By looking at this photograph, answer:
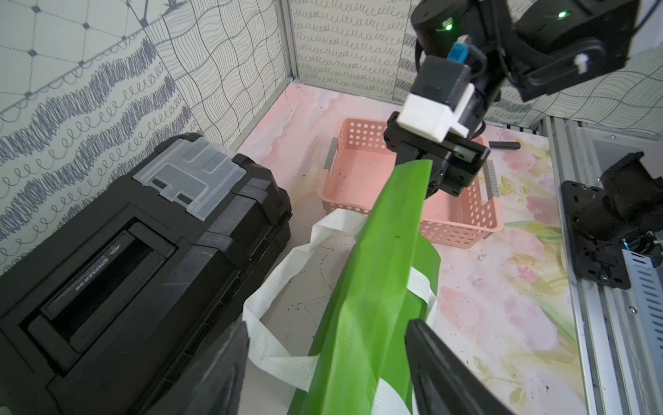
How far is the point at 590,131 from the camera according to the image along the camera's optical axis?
56.2 cm

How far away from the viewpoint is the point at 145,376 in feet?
0.772

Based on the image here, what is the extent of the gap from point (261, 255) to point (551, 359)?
440mm

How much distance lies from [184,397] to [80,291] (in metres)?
0.272

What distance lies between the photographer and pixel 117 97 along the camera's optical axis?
0.352 m

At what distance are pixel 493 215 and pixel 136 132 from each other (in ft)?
1.968

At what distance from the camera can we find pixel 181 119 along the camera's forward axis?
45.8cm

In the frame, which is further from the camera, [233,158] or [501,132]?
[501,132]

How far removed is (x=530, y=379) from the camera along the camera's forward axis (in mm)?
325

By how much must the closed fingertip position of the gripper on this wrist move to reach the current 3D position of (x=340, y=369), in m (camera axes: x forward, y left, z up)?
(0.049, -0.008, -0.047)

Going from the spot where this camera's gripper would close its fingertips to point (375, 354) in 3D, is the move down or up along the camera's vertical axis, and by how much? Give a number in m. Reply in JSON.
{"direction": "down", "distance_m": 0.042}

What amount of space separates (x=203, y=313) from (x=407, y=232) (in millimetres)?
254

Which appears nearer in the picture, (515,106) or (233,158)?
(233,158)

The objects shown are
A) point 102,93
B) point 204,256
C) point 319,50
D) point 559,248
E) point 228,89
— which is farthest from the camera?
point 319,50

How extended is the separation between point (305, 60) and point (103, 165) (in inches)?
23.88

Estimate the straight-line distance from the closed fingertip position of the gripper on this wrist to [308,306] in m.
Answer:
0.312

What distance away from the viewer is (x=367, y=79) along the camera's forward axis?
713mm

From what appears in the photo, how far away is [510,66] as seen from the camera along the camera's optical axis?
8.72 inches

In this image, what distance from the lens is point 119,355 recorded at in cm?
20.7

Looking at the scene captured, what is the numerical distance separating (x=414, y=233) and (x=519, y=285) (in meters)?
0.348

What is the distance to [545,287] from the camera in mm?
386

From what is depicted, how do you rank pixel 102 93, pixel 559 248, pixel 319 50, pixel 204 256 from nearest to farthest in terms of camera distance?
pixel 204 256
pixel 102 93
pixel 559 248
pixel 319 50

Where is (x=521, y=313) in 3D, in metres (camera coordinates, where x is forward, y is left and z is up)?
(0.368, -0.307, -0.165)

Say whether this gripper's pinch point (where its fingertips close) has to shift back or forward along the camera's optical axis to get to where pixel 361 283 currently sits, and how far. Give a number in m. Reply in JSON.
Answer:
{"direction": "forward", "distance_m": 0.073}

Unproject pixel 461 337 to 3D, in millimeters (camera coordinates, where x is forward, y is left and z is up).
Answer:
(355, -204, -193)

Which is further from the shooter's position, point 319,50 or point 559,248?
point 319,50

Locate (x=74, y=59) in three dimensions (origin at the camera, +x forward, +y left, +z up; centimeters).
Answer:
(29.8, 32.5, 17.1)
